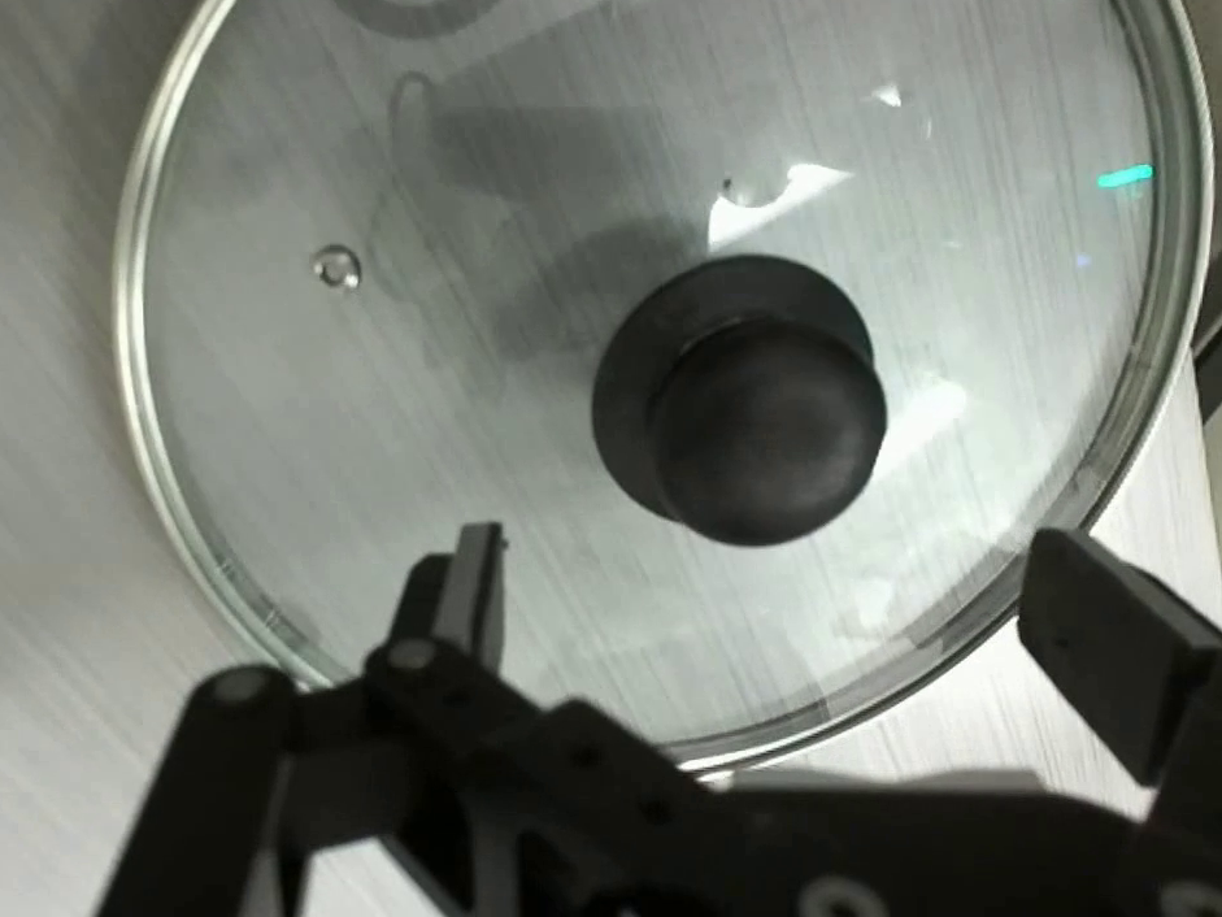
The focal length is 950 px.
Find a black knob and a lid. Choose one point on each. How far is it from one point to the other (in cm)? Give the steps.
Black knob: at (738, 412), depth ≈ 17.9 cm
Lid: at (594, 246), depth ≈ 21.7 cm
Gap in the image plane ≈ 4.8 cm
Depth gap = 21.7 − 17.9 = 3.8 cm
Straight-line distance = √(gap in the image plane² + depth gap²) = √(4.8² + 3.8²) = 6.1 cm
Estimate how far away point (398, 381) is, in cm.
22.3
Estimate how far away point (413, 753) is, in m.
0.11
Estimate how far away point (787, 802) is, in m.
0.09
